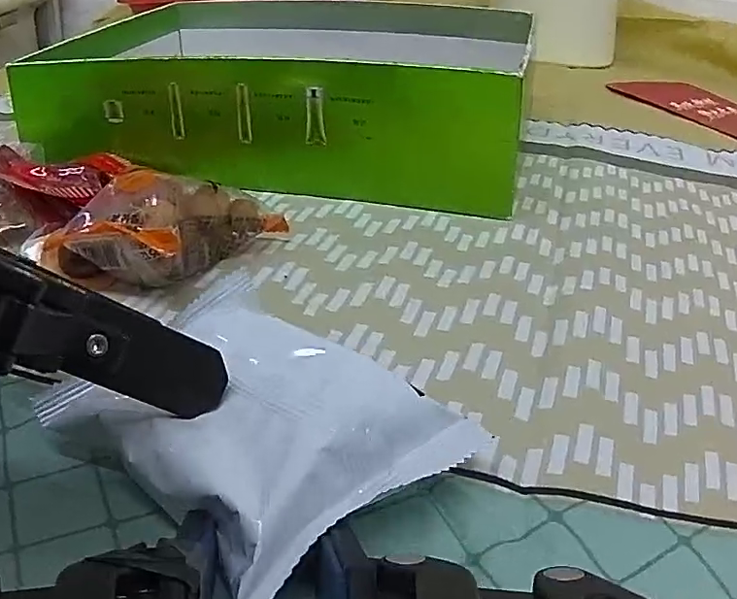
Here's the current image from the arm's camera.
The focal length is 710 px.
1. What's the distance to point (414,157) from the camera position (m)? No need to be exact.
about 0.33 m
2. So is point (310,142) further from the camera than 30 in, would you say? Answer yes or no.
no
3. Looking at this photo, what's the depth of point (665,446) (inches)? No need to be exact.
about 8 in
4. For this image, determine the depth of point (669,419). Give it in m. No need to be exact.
about 0.21 m
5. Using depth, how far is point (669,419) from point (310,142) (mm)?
about 207 mm
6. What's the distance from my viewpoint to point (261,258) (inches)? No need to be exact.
about 12 in
